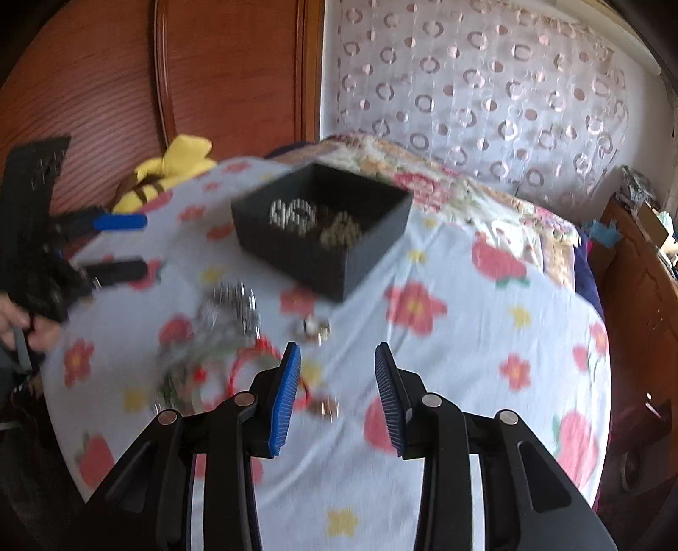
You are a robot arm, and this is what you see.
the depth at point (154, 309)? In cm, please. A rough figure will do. 20 cm
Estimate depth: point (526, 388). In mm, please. 160 mm
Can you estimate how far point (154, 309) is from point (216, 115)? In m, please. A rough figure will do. 0.91 m
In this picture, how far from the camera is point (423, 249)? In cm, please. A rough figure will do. 27 cm
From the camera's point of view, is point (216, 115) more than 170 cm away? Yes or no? no
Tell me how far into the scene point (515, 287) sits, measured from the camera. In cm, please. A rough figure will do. 24 cm
